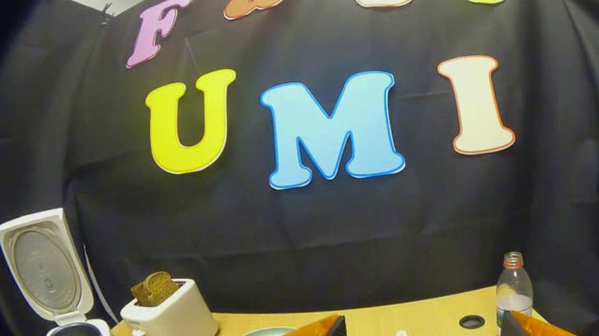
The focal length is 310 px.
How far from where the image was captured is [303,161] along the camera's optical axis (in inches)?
32.53

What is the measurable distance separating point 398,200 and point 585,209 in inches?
19.78

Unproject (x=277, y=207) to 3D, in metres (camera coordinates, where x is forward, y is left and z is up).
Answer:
(0.842, 0.064, -0.122)

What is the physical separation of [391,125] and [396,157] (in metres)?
0.099

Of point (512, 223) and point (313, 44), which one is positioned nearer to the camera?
point (512, 223)

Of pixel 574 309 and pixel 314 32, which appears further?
pixel 314 32

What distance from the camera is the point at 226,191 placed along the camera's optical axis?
88.7 cm

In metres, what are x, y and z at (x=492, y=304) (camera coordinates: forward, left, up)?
(0.502, -0.406, -0.355)

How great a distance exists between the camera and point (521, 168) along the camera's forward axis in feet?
2.078

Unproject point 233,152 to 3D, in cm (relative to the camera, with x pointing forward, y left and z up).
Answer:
(88.5, 20.0, 5.4)

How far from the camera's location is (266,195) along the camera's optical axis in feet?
2.797

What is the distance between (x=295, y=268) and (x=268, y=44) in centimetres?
76.1

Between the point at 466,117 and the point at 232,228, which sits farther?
the point at 232,228

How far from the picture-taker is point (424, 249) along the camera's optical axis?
0.718 meters

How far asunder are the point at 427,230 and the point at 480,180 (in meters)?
0.210

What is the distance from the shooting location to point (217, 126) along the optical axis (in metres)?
0.900

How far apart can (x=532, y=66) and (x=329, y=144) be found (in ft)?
2.076

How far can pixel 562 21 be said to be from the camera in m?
0.510

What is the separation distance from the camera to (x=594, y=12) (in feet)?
1.311

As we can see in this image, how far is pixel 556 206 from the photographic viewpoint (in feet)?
1.795

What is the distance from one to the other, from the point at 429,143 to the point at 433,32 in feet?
1.286
